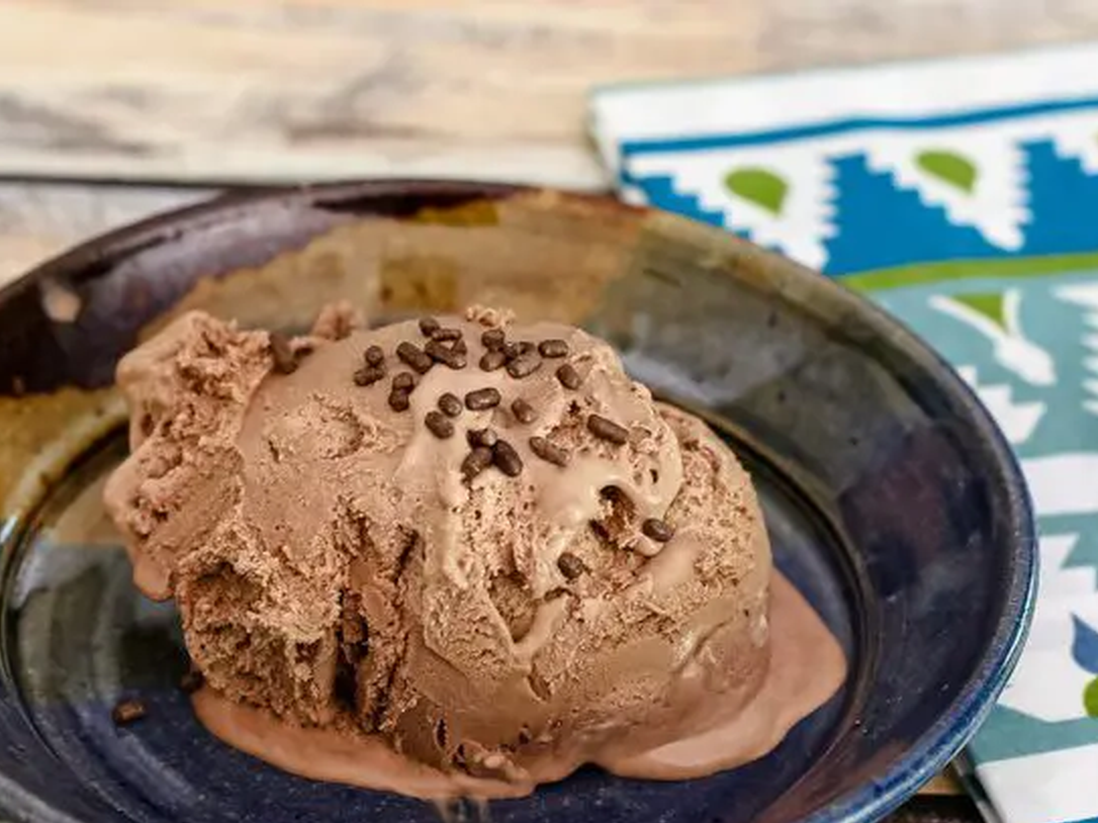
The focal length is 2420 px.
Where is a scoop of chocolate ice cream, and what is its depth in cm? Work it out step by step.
Pixel: (441, 538)
Endpoints: (132, 447), (763, 629)
Apparent size = √((763 - 132)² + (629 - 447)²) = 657 px
Actual size ≈ 9.8 cm
Distance from the camera = focal length × actual size / apparent size = 2420 × 9.8 / 657 = 36.1 cm
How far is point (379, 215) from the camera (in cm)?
43.3
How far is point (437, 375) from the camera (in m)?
0.365
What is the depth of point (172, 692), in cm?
37.6
